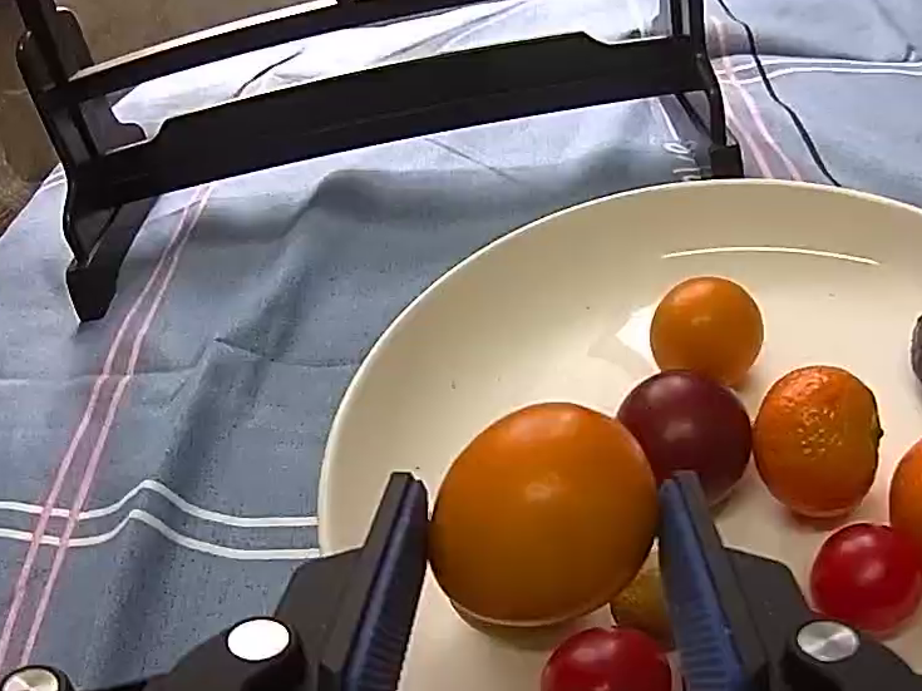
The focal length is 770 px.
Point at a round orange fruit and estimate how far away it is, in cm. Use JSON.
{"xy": [542, 513], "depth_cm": 10.9}
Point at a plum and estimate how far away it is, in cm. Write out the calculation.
Pixel: (684, 427)
Opposite edges: (623, 402), (751, 457)
Size in the image = √((751 − 623)² + (457 − 402)²) = 139 px
Physical size ≈ 3.9 cm
Distance from the camera = focal length × physical size ÷ size in the image = 770 × 3.9 ÷ 139 = 21.6 cm
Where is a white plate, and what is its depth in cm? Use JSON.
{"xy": [524, 285], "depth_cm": 29.3}
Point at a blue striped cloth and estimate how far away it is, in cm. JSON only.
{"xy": [49, 457], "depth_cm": 27.8}
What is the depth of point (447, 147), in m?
0.435
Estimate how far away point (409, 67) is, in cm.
38.4
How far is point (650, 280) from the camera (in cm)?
30.1
